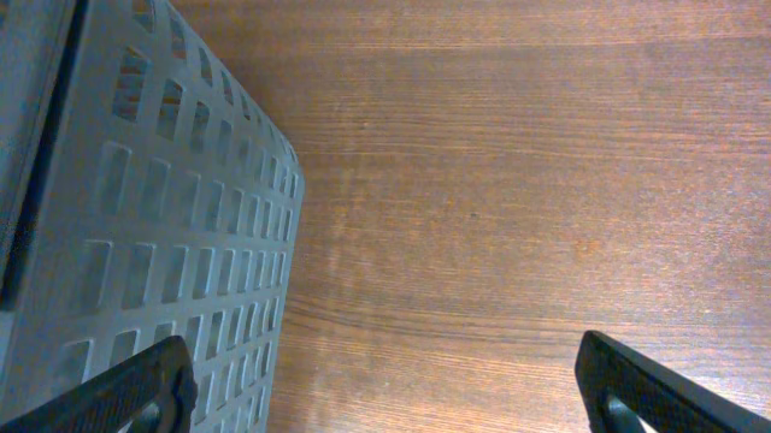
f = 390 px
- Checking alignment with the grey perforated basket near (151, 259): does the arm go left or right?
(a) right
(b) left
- (b) left
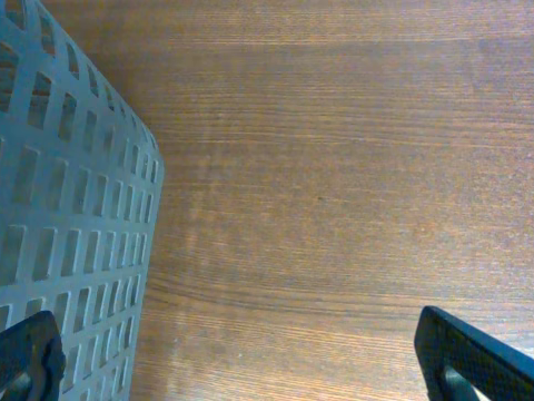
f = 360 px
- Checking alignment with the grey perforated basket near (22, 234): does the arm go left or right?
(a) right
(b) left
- (b) left
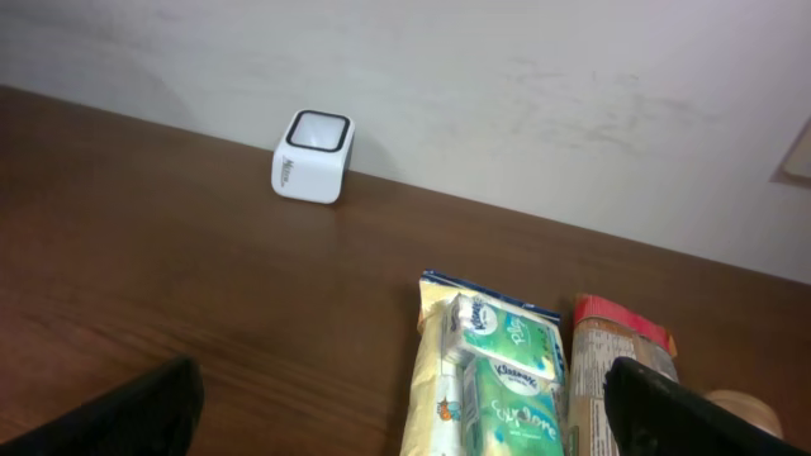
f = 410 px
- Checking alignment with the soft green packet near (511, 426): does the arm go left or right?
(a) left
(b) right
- (b) right
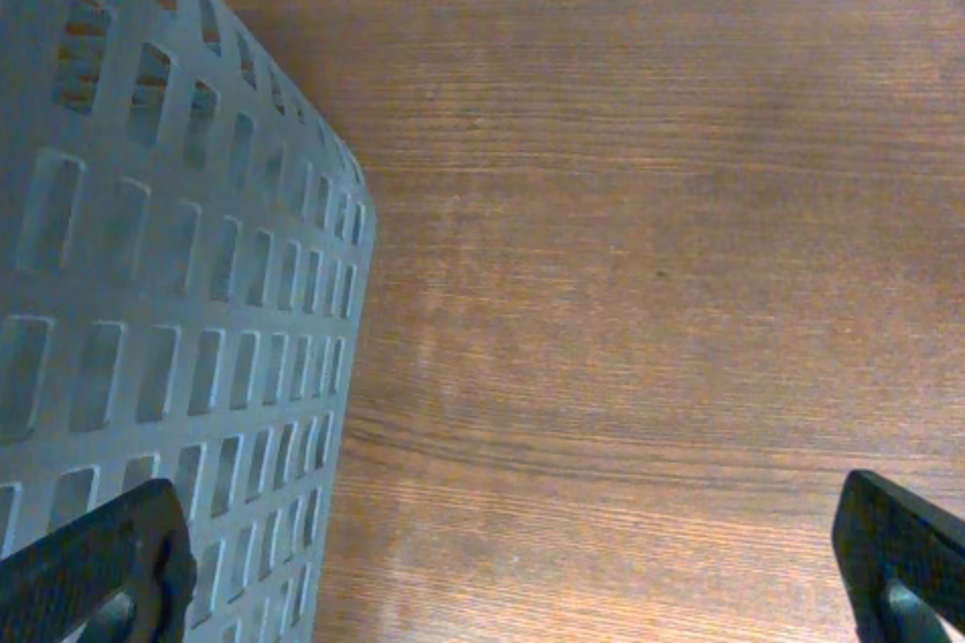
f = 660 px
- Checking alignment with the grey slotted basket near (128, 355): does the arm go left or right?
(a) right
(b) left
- (b) left
